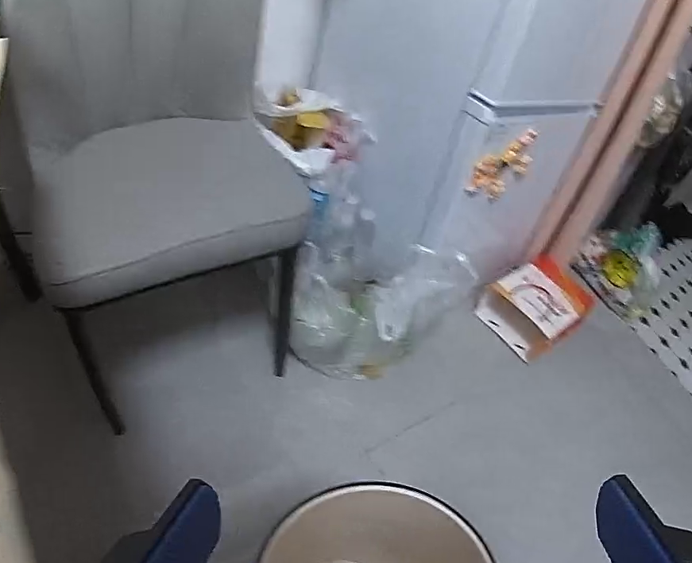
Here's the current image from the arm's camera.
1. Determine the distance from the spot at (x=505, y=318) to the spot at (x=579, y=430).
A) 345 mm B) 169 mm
A
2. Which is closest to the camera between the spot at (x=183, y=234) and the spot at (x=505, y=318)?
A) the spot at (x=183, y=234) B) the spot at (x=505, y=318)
A
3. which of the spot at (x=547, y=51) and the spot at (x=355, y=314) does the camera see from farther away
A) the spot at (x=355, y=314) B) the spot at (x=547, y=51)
A
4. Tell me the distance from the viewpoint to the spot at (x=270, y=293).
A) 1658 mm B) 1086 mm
B
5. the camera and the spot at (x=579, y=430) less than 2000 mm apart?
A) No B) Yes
B
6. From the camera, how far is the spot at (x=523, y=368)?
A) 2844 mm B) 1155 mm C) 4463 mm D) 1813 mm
B
